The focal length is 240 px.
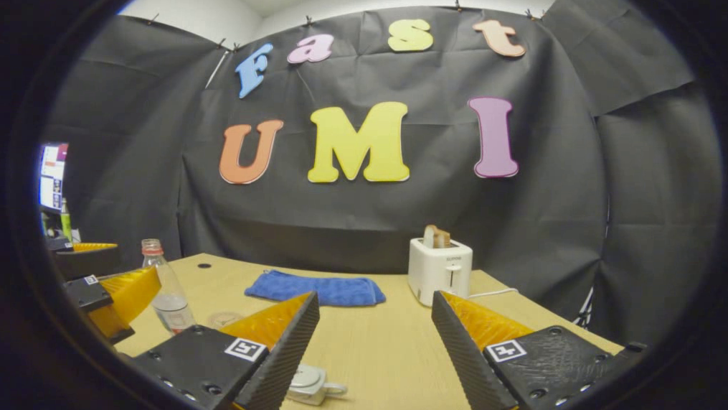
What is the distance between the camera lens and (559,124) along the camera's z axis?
0.53m

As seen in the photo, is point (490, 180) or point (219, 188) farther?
point (219, 188)

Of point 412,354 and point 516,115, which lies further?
point 516,115

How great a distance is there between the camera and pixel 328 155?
75.5cm

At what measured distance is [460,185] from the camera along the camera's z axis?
0.65 metres

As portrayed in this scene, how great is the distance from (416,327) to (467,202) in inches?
17.47

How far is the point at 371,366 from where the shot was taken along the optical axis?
27.7 cm

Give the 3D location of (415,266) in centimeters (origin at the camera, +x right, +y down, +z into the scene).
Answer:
(13.3, 18.5, 56.9)

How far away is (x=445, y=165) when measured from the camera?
65.4cm

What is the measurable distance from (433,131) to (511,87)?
0.37 metres

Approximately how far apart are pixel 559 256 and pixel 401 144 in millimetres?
714

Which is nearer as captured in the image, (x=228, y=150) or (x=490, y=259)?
(x=490, y=259)

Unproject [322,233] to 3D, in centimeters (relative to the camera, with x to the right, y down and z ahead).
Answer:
(-13.9, 10.6, 74.7)

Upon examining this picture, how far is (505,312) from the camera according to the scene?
397 mm

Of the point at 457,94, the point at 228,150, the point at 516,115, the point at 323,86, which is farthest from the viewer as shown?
the point at 228,150

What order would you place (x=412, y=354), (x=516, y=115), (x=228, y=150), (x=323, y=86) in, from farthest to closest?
(x=228, y=150) > (x=323, y=86) > (x=516, y=115) > (x=412, y=354)

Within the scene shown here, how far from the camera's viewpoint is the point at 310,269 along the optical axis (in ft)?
2.53

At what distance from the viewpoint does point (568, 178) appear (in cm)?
52.8

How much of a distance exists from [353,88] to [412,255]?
0.68 metres

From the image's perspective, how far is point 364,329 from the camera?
40.0cm

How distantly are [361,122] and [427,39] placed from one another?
1.726 ft

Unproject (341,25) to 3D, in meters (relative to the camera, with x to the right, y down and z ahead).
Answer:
(-0.133, -0.980, 0.774)

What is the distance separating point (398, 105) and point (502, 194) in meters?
0.47
